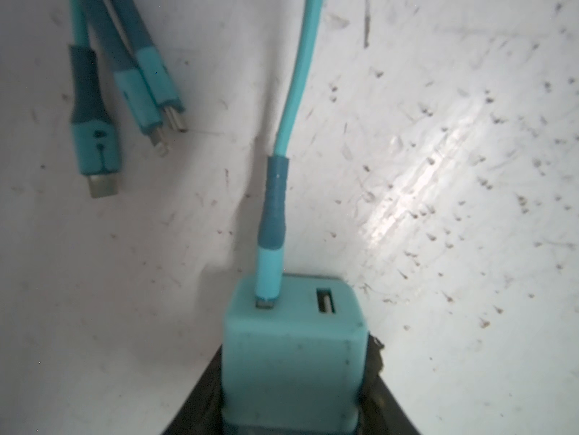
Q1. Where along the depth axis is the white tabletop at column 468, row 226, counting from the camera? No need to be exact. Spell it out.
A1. eighty-one millimetres

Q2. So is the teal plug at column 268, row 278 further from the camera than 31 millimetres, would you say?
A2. yes

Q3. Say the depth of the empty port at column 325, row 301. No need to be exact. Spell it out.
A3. seventy-eight millimetres

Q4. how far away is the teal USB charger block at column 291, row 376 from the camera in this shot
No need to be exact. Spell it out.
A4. sixty-eight millimetres

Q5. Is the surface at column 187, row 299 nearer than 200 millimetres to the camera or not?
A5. yes

